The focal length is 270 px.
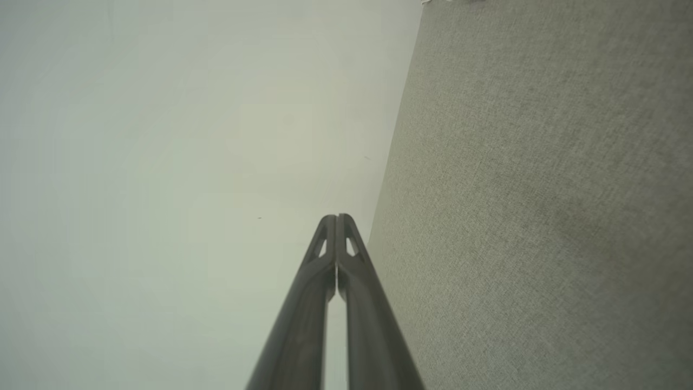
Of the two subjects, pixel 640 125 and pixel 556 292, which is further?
pixel 556 292

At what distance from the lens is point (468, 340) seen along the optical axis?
0.206 meters

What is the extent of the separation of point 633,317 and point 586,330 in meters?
0.022

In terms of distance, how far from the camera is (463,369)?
208 mm

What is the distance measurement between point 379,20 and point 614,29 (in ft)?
1.346

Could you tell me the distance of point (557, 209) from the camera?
14.4 cm

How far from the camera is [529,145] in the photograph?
0.164m

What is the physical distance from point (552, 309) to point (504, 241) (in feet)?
0.162

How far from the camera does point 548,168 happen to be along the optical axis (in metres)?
0.150

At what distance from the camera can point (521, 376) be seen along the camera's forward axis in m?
0.158

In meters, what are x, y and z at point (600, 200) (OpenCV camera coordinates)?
(0.122, -0.007, 0.123)

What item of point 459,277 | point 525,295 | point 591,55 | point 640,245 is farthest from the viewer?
point 459,277

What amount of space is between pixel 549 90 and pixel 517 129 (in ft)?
0.092

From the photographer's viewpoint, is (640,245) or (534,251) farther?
(534,251)

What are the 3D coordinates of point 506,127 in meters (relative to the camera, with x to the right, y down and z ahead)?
(0.112, -0.062, 0.183)

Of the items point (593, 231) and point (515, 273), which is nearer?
point (593, 231)

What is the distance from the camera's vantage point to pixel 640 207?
10.7 cm

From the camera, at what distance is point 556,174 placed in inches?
5.72

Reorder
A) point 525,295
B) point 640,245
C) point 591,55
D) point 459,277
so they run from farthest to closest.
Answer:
point 459,277
point 525,295
point 591,55
point 640,245

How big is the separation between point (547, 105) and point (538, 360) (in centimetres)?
14.9

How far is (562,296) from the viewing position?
5.46 inches

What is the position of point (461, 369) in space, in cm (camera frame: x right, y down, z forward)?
(9.2, 12.5, 21.1)

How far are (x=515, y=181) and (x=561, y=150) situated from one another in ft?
0.108
